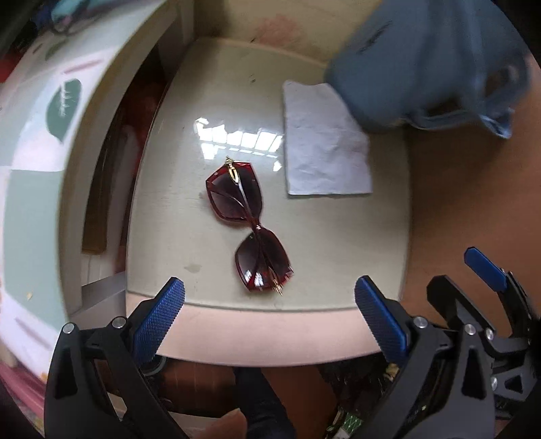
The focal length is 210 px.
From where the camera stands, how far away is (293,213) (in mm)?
247

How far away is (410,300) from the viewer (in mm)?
260

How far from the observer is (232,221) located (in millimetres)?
226

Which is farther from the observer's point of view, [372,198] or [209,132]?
[372,198]

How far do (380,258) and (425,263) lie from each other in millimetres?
79

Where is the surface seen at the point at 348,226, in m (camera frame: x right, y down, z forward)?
(0.104, 0.008, 0.263)

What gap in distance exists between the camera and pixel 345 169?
0.26 meters

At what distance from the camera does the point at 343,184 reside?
26.1cm

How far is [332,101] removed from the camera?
9.89 inches

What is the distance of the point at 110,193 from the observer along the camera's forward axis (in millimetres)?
229

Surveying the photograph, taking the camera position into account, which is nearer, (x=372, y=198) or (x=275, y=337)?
(x=275, y=337)

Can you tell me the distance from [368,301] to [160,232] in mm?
213

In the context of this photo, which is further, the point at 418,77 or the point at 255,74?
the point at 255,74

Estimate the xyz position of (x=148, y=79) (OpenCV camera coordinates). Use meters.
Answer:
(-0.201, -0.234, 0.243)

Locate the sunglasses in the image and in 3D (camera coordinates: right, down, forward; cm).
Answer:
(269, 254), at (0.0, 3.6, 21.7)

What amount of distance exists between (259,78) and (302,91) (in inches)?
2.48

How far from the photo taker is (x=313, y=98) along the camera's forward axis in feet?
0.83

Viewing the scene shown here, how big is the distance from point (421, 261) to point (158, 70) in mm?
533
